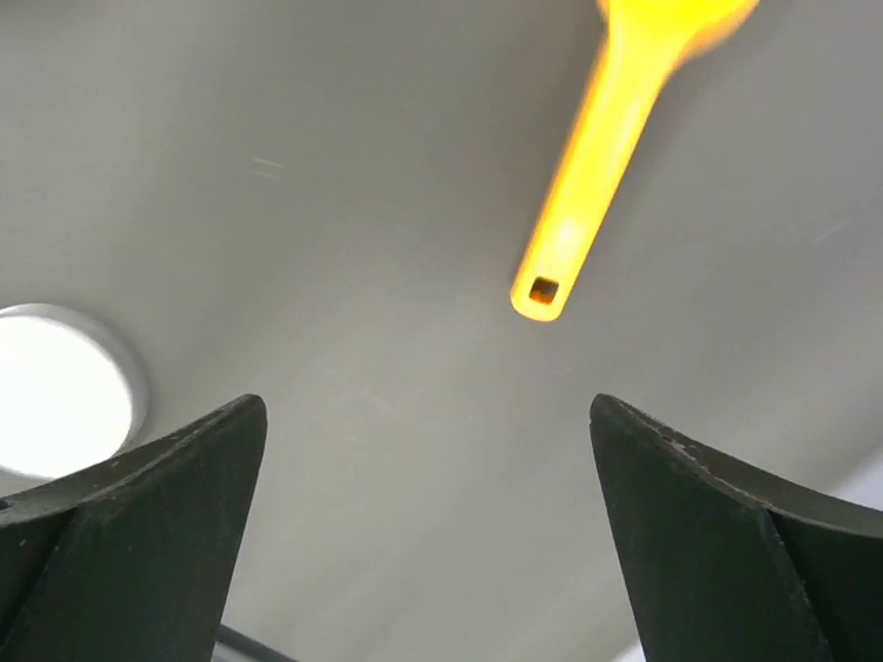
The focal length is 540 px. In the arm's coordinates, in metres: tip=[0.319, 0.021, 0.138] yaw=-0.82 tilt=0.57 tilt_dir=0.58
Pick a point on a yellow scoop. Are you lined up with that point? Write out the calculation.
Yellow scoop: at (654, 35)
Spot straight below the gripper: (404, 302)
Error right in the picture ≈ 0.086 m
Error up in the picture ≈ 0.108 m
Picture right, in the arm's axes = (cos(yaw), sin(yaw)) = (cos(-0.82), sin(-0.82)) = (0.682, -0.731)
Picture up, in the arm's axes = (-sin(yaw), cos(yaw)) = (0.731, 0.682)
Move = error right × picture right + error up × picture up = 0.086 × (0.682, -0.731) + 0.108 × (0.731, 0.682) = (0.138, 0.011) m
New position = tip + move = (0.319, 0.021) + (0.138, 0.011) = (0.457, 0.032) m
Distance to move = √(0.138² + 0.011²) = 0.138 m
Lined up (within 0.02 m)? 0.138 ≥ 0.02, so no
